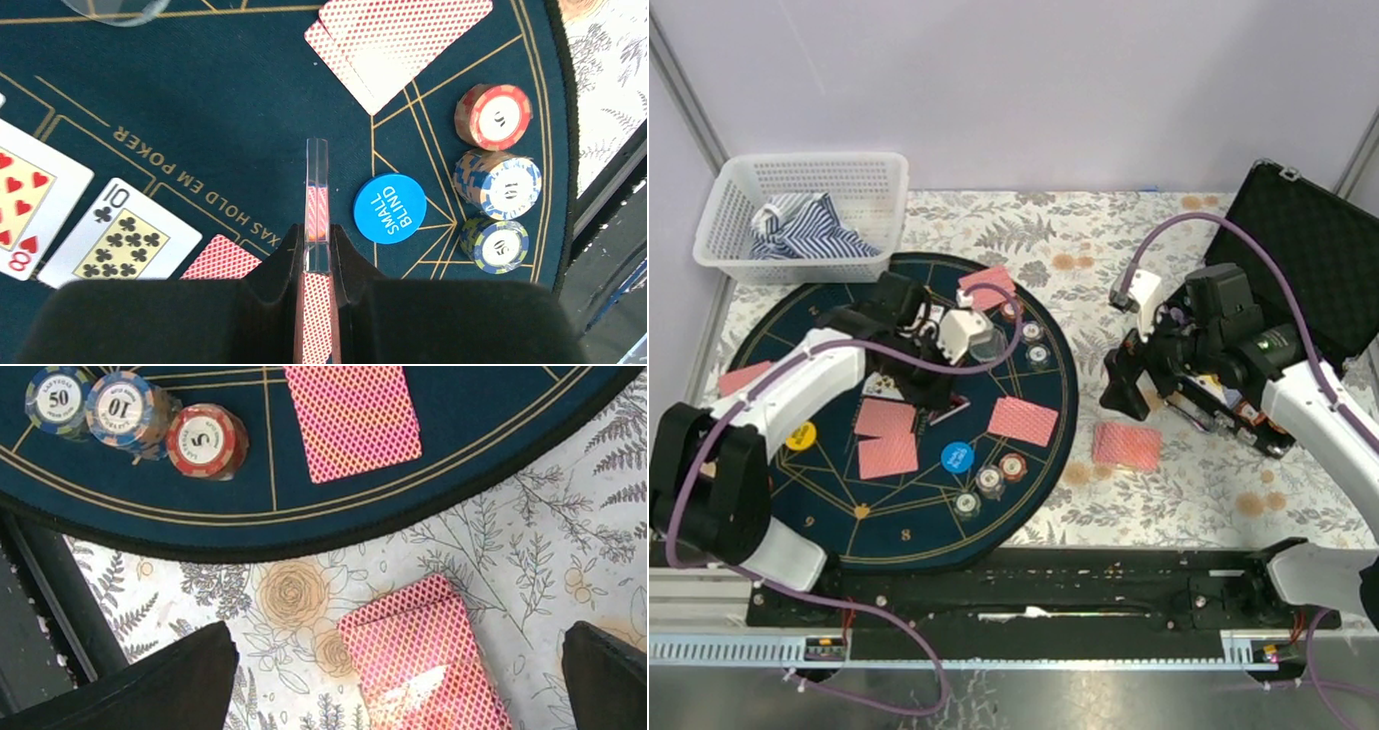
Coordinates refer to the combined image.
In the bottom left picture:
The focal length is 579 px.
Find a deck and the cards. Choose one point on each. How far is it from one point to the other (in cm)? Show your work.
Deck: pixel (427, 684), depth ≈ 29.3 cm
Cards: pixel (347, 383), depth ≈ 31.6 cm
Gap in the image plane ≈ 16.5 cm
Depth gap = 31.6 - 29.3 = 2.3 cm
Total distance = √(gap in the image plane² + depth gap²) = √(16.5² + 2.3²) = 16.7 cm
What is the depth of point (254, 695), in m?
0.33
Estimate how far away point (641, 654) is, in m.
0.12
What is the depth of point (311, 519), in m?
0.32
